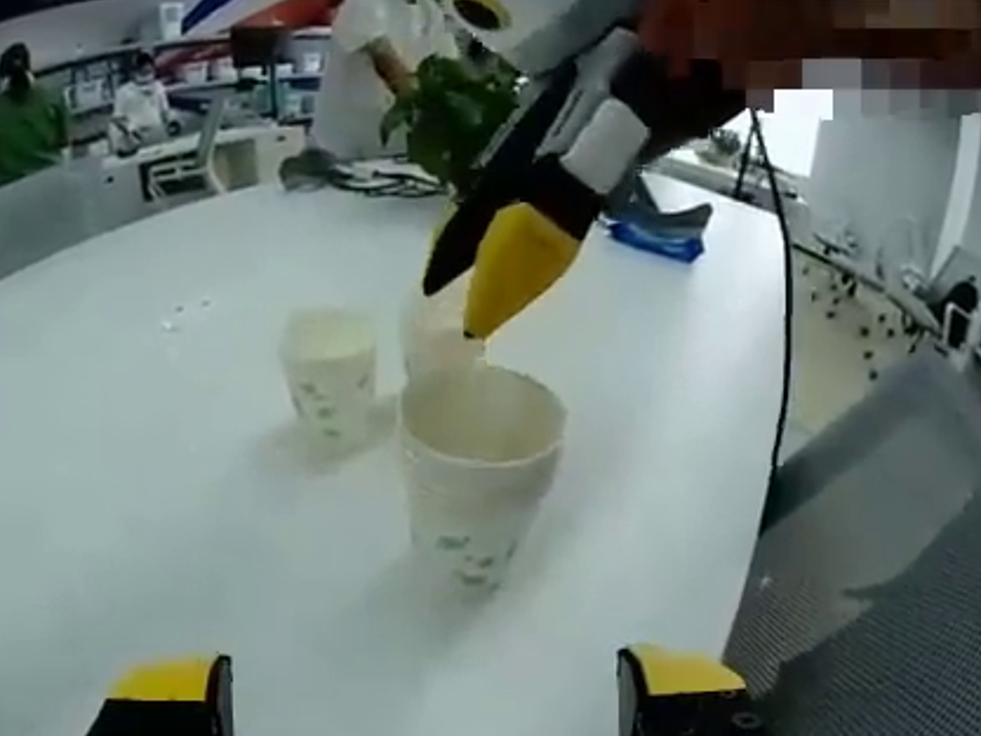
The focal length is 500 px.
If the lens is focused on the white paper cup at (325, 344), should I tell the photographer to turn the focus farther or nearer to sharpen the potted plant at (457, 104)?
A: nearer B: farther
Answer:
B: farther
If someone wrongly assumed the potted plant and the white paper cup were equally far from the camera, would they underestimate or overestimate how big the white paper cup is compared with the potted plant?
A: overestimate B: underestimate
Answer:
A: overestimate
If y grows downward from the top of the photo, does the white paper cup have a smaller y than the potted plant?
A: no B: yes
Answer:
A: no
